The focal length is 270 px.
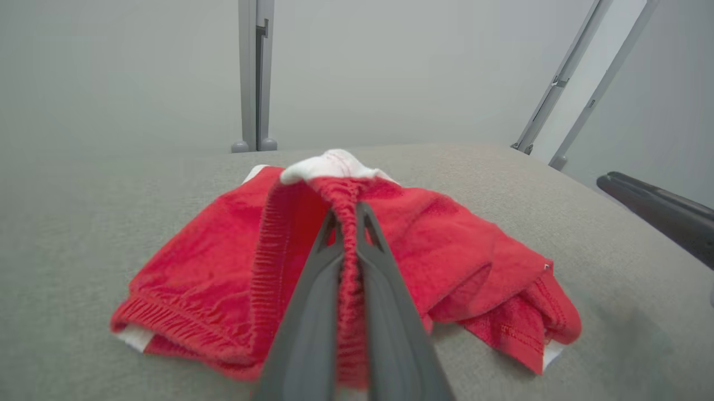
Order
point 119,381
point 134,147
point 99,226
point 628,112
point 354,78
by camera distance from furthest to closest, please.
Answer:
point 628,112 → point 354,78 → point 134,147 → point 99,226 → point 119,381

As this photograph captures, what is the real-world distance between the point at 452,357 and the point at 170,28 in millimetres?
633

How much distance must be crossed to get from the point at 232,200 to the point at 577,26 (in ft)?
3.92

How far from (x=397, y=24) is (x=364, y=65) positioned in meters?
0.12

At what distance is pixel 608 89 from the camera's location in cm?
90.4

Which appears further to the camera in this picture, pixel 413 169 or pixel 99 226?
pixel 413 169

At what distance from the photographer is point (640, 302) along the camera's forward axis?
0.928 feet

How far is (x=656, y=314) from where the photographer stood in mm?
271

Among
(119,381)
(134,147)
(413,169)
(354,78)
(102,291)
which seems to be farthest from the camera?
(354,78)

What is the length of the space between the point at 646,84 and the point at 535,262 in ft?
3.53

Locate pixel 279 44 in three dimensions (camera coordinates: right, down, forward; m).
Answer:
(-0.164, -0.312, 0.576)

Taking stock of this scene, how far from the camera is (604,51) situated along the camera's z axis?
88.8 centimetres

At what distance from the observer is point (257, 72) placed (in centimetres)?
59.1

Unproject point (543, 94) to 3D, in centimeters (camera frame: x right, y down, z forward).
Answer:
(69.5, -36.5, 100.8)

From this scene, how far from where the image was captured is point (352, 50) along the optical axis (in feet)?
2.12

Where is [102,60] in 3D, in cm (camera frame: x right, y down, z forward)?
(-44.0, -22.7, 45.1)

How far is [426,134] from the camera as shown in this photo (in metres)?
0.90

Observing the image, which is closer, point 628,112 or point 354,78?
point 354,78

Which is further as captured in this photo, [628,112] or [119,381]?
[628,112]

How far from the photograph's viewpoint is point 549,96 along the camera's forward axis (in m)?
1.02

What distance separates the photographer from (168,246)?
0.19 m

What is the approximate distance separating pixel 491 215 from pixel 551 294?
164 mm

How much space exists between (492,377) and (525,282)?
0.07 meters
